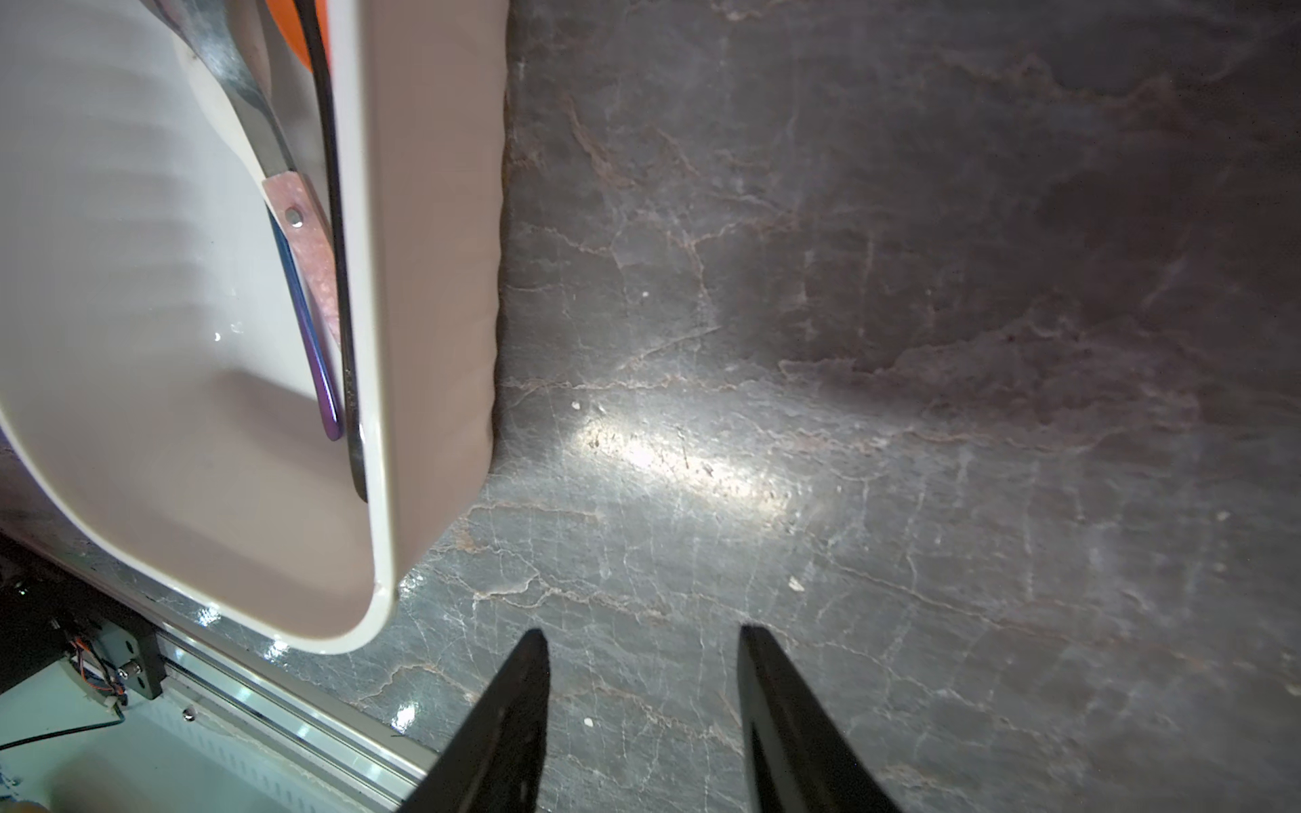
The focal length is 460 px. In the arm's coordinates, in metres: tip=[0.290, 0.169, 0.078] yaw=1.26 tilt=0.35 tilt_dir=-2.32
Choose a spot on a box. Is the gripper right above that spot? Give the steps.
Box: pixel (421, 281)
Where the gripper would land: (709, 495)
Offset right in the image ≈ -0.060 m
Offset up in the image ≈ 0.069 m
Image right, in the arm's axes = (cos(yaw), sin(yaw)) = (cos(1.26), sin(1.26)) = (0.306, 0.952)
Image up, in the arm's axes = (-sin(yaw), cos(yaw)) = (-0.952, 0.306)
Move = offset right × image right + offset up × image up = -0.060 × (0.306, 0.952) + 0.069 × (-0.952, 0.306) = (-0.084, -0.036) m
New position = tip + move = (0.290, 0.169) + (-0.084, -0.036) = (0.206, 0.133) m
Length of the move = √((-0.084)² + (-0.036)²) = 0.091 m
Lined up (within 0.02 m)? 0.091 ≥ 0.02, so no
